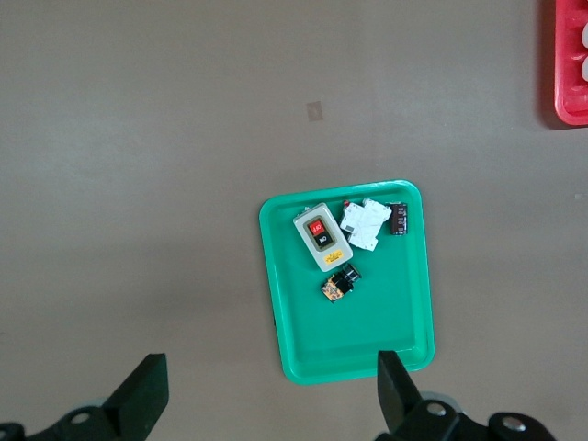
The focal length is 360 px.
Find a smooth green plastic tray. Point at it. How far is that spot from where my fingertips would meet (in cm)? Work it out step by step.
Where the fingertips would meet: at (274, 359), depth ~ 16.4 cm
Smooth green plastic tray: at (329, 342), depth ~ 63.0 cm
Ahead = object depth - fingertip depth = 63.0 - 16.4 = 46.6 cm
Right of the fingertips ~ 6.8 cm
Down from the fingertips ~ 14.6 cm
Straight-line distance = sqrt(ahead**2 + right**2 + down**2) = sqrt(46.6**2 + 6.8**2 + 14.6**2) = 49.3 cm
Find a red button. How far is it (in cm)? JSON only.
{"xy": [315, 227], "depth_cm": 55.2}
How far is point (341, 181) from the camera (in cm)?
59.0
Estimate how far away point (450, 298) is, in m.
0.62
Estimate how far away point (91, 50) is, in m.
0.56
